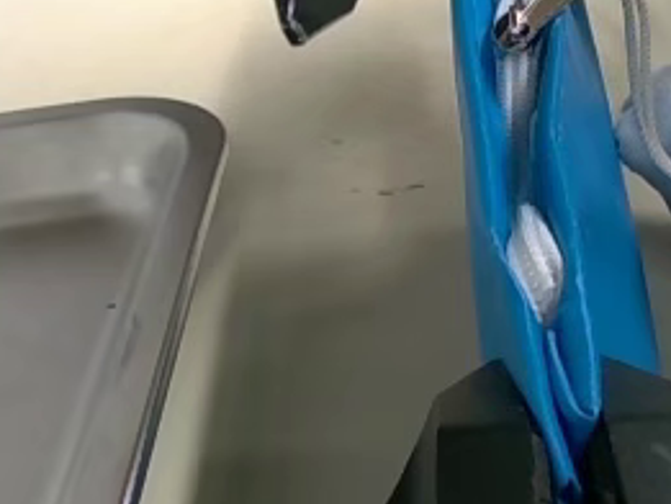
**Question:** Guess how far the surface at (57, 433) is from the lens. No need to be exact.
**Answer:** The z-distance from the camera to the surface at (57, 433) is 22cm.

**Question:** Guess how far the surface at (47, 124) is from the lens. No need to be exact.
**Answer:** The z-distance from the camera to the surface at (47, 124) is 31cm.

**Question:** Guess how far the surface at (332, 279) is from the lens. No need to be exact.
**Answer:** The z-distance from the camera to the surface at (332, 279) is 25cm.

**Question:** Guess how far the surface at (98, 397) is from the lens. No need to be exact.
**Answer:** The z-distance from the camera to the surface at (98, 397) is 20cm.

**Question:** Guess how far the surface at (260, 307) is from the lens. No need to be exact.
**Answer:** The z-distance from the camera to the surface at (260, 307) is 25cm.

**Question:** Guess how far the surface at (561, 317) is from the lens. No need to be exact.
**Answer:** The z-distance from the camera to the surface at (561, 317) is 9cm.

